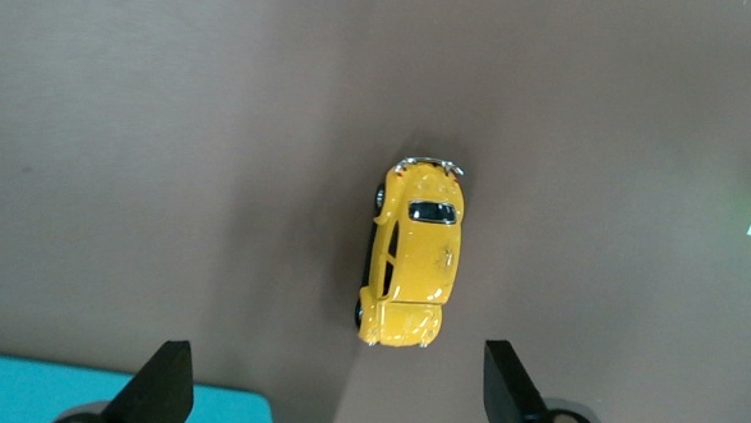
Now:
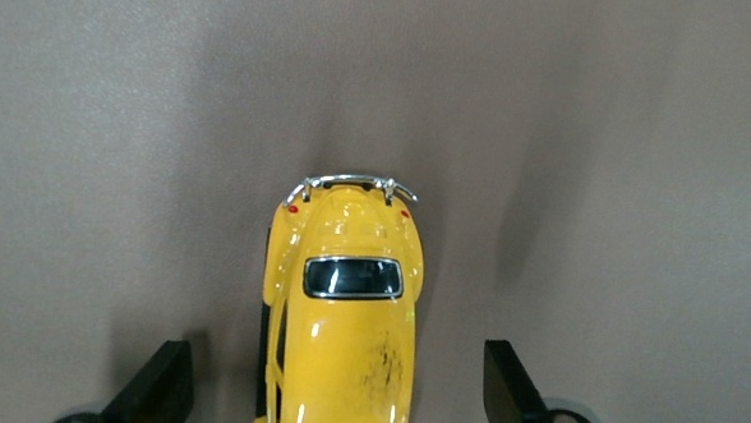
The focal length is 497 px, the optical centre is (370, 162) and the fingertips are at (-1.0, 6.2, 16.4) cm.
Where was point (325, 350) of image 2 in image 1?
[417, 246]
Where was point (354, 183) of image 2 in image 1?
[429, 162]
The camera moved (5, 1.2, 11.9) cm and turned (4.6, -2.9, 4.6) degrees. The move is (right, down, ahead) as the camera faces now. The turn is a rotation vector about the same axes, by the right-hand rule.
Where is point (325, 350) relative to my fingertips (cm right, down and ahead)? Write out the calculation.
Same point in image 1: (417, 246)
Lens distortion: small
Corrected for the turn = (417, 246) rotated by (-4.6, 2.9, -4.6) degrees = (452, 283)
Disparity in x = 452 - 325 = 127 px
Pixels from centre = 452 - 370 = 82 px
Depth = (focal length × move right - pixels from centre × move ahead) / disparity = (497 × 5 - 82 × 11.9) / 127 = (2485 - 975.8) / 127 = 1509.2 / 127 = 11.9 cm
Right of the camera = (x - centre x) × depth / focal length = (325 - 370) × 11.9 / 497 = -1.1 cm
Down from the camera = (y - centre y) × depth / focal length = (350 - 162) × 11.9 / 497 = 4.5 cm
From the fingertips = (right, down, depth) - fingertips = (-1.1, 4.5, 11.9) - (-1.0, 6.2, 16.4) = (-0.1, -1.7, -4.5) cm
Between the fingers? no
